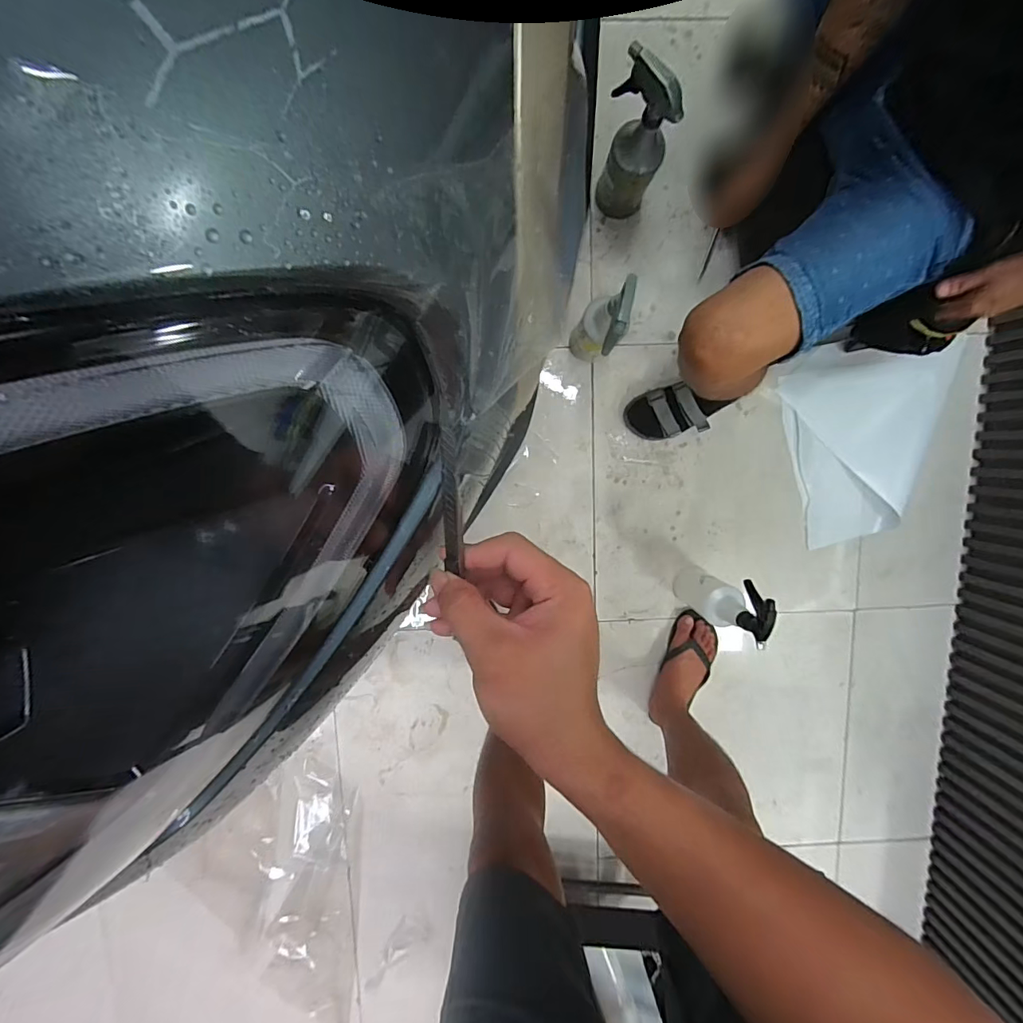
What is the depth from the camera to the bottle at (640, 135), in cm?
78.2
